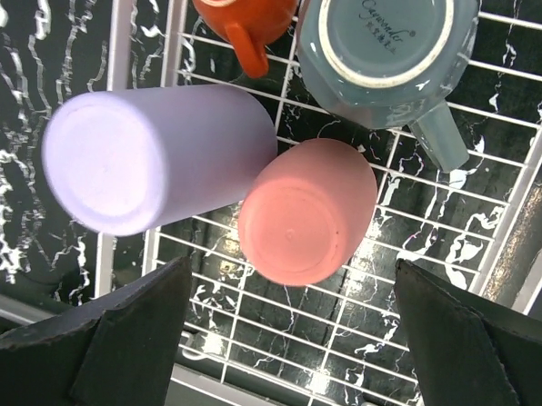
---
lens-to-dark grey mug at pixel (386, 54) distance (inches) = 5.1
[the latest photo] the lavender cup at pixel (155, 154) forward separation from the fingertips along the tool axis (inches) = 1.2
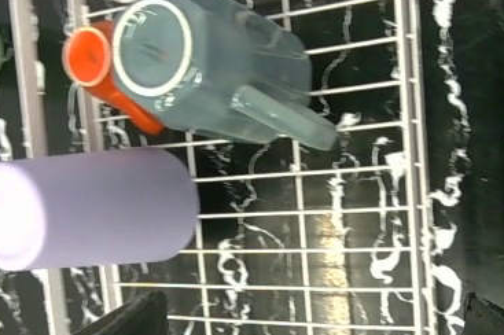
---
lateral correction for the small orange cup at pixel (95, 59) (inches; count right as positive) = -5.6
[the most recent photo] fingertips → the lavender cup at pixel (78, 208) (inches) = 8.1
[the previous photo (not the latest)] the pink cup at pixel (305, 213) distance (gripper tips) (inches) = 1.0
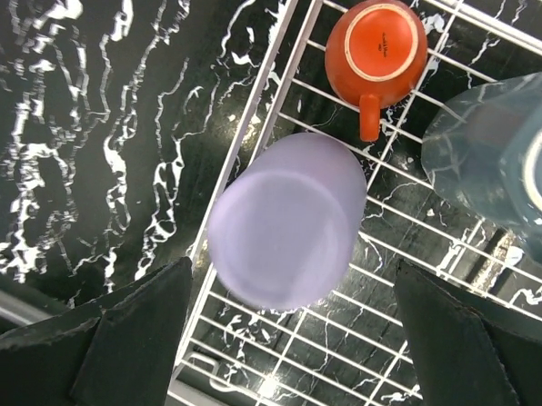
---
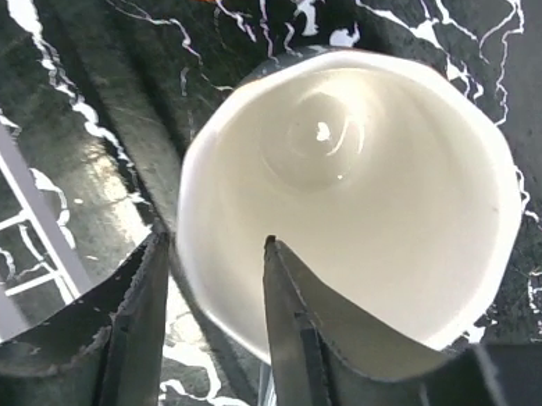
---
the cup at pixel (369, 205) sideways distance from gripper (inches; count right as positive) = 2.3
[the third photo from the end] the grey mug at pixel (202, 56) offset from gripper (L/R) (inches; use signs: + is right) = -2.1
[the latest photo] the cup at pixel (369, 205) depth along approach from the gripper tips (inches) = 1.7
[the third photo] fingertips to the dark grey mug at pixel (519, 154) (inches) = 4.0
